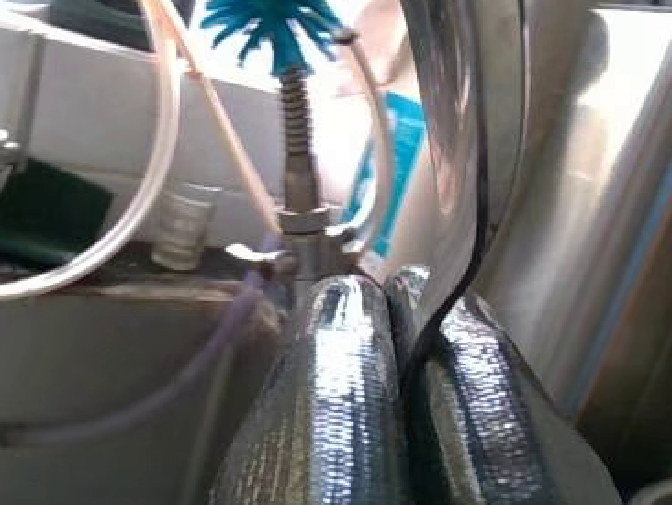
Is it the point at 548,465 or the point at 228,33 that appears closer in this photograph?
the point at 548,465

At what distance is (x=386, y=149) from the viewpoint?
0.413 meters

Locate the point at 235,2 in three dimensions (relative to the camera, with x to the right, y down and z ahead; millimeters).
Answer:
(-39, -97, 285)

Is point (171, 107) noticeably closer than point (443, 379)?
No

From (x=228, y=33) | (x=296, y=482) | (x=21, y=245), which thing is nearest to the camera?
(x=296, y=482)

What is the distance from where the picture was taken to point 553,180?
392 mm

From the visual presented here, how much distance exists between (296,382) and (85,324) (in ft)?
1.352

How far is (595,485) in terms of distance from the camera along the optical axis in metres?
0.062

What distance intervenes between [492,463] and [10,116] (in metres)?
0.408

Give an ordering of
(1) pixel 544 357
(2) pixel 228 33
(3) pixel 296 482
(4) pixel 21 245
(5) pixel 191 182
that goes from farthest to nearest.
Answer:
(5) pixel 191 182
(4) pixel 21 245
(1) pixel 544 357
(2) pixel 228 33
(3) pixel 296 482

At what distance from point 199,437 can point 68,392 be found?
106mm

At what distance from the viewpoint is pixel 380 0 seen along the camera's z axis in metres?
0.470

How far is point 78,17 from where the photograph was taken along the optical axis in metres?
0.463

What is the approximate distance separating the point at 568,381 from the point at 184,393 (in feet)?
0.860

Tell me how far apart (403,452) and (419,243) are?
1.326 feet

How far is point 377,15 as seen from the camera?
47.3 centimetres

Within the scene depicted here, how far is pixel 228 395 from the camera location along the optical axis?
50.5 cm

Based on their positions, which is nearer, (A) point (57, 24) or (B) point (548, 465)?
(B) point (548, 465)

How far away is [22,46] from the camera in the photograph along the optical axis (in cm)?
40.6

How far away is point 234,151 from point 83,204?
106 millimetres

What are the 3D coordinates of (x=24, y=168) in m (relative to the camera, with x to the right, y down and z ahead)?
(-0.188, -0.051, 0.438)

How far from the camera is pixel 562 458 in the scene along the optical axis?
0.203ft

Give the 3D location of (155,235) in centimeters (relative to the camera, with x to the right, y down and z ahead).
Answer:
(-12.2, -1.1, 49.1)
